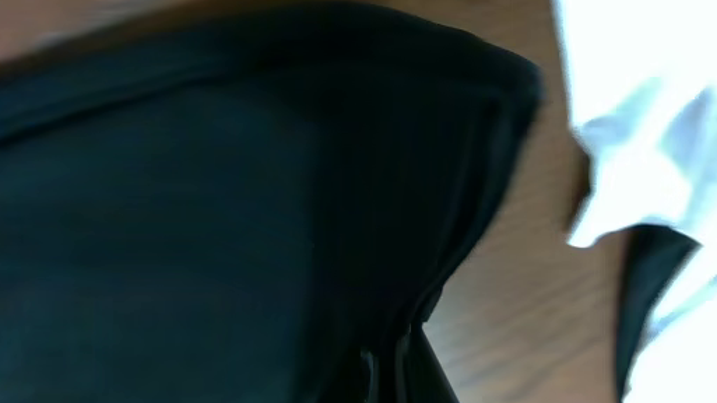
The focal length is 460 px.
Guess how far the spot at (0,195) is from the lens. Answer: 13.7cm
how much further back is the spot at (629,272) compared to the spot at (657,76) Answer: 4.0cm
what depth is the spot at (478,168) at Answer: 15.5cm
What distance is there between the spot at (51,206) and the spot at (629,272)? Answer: 21.5cm
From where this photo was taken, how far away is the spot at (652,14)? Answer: 13.9cm
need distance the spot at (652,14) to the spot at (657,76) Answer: 2.1cm
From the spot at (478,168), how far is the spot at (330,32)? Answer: 6.7cm
